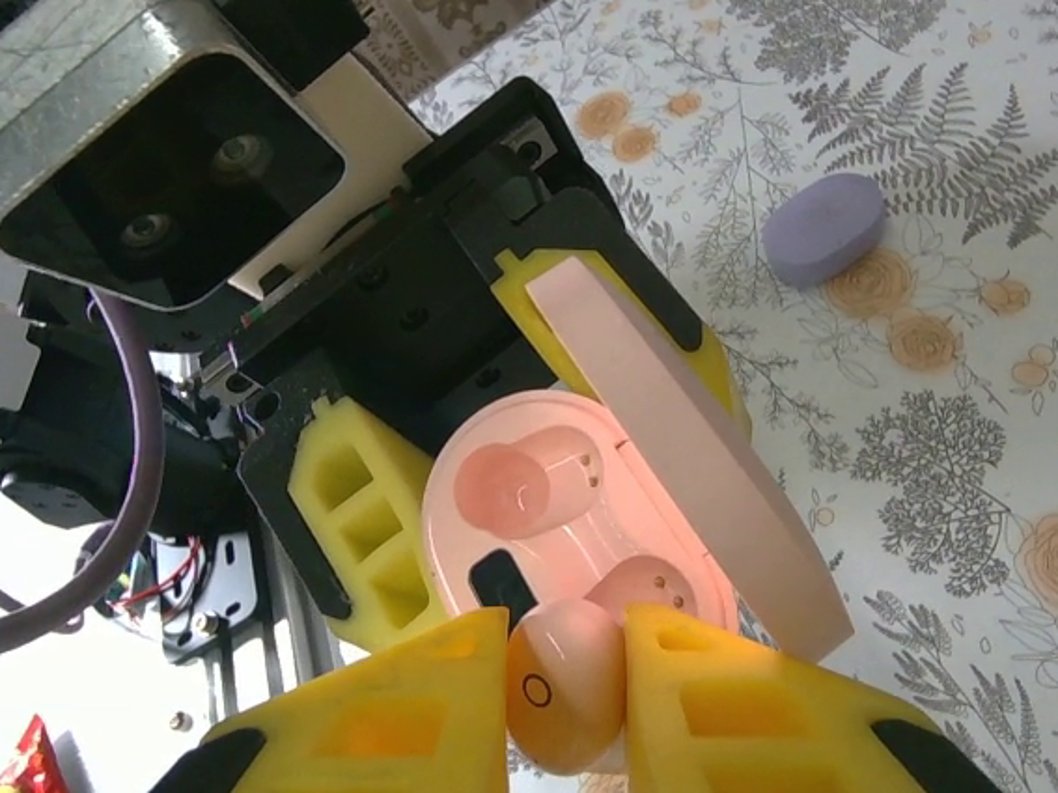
[request] If the robot grabbed the earbud at (564, 670) when it meant to grab the purple egg-shaped pebble, did it err to the right or left?
[reply] left
[request] Advising a photographer using on-camera flash on two matching objects: which risks being overexposed, the purple egg-shaped pebble or the earbud at (564, 670)?
[reply] the earbud
[request] In a camera frame with z pointing forward, is the z-offset from the earbud at (564, 670) to the purple egg-shaped pebble negative or positive?
[reply] positive
[request] Sweeping sideways from the photo's centre, which direction gets you to the edge without ever passing the purple egg-shaped pebble, right or left?
[reply] left
